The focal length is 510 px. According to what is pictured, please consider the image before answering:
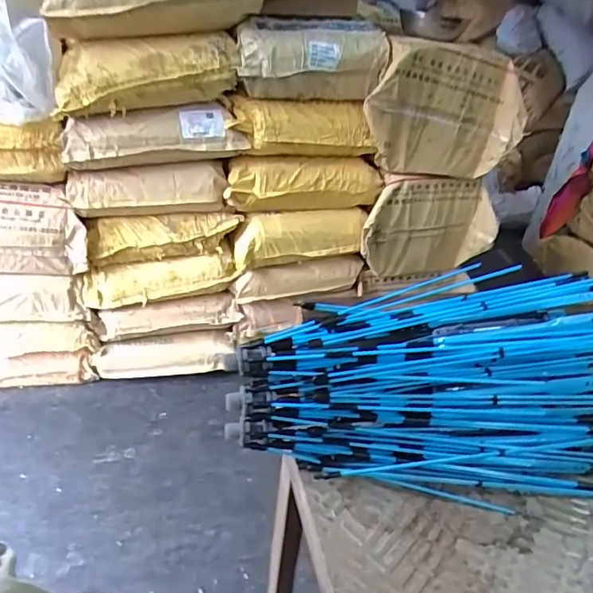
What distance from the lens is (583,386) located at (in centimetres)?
42.1

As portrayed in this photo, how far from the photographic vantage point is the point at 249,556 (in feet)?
3.658

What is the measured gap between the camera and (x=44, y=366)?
1.412 m

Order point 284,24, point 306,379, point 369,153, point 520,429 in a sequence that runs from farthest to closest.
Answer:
point 369,153 > point 284,24 > point 520,429 > point 306,379

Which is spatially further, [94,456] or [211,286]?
[211,286]

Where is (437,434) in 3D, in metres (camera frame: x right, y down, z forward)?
(0.114, 0.111, 0.412)

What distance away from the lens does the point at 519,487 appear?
1.368ft

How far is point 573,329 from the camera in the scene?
41.1 centimetres

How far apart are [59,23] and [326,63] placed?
599mm

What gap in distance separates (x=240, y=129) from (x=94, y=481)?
92.8cm

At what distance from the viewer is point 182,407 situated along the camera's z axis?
146.2 centimetres

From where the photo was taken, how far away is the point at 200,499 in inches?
48.49

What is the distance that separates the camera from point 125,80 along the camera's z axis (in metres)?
1.103

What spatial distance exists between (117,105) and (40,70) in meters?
0.164

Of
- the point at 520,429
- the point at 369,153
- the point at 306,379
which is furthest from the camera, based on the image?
the point at 369,153

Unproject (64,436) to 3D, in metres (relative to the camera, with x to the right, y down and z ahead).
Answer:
(-0.609, 0.367, 1.333)

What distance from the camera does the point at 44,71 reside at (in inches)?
42.49

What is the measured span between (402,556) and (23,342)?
128.2 centimetres

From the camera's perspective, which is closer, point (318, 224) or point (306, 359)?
point (306, 359)

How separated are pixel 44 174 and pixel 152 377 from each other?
2.058ft

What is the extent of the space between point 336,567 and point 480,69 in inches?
49.91

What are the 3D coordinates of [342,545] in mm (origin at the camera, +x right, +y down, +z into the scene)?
(33, 177, 362)

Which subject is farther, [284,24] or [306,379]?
[284,24]
